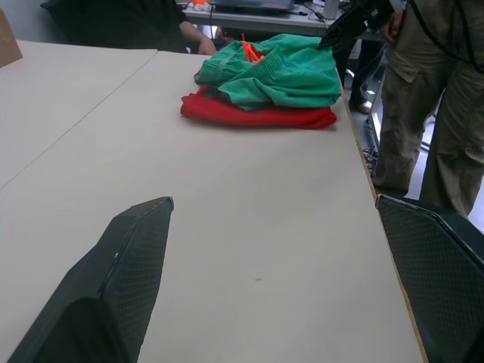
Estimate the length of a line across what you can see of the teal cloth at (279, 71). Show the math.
Real span ≈ 21.2 cm
Opposite edges: (197, 74), (335, 69)
Span in pixels = √((335 - 197)² + (74 - 69)²) = 138 px
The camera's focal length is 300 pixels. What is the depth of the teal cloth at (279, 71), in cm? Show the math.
Distance = focal length · real span / span in pixels = 300 · 21.2 / 138 = 46.1 cm
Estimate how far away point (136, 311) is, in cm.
7.0
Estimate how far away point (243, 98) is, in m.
0.42
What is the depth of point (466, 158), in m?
0.89
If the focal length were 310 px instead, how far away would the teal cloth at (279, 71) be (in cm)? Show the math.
Distance = focal length · real span / span in pixels = 310 · 21.2 / 138 = 47.6 cm
